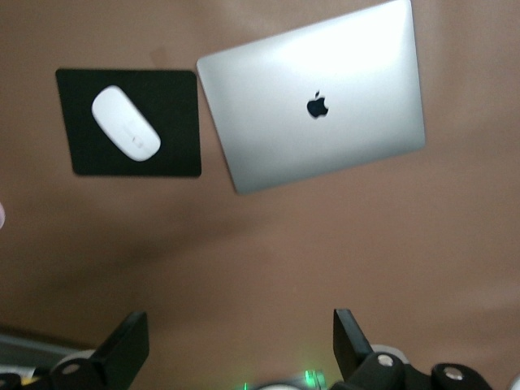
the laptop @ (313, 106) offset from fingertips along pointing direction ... 31.5 cm
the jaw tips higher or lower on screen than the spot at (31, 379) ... higher
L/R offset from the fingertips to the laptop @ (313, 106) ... 8.4 cm to the right
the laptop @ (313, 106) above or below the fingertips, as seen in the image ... above
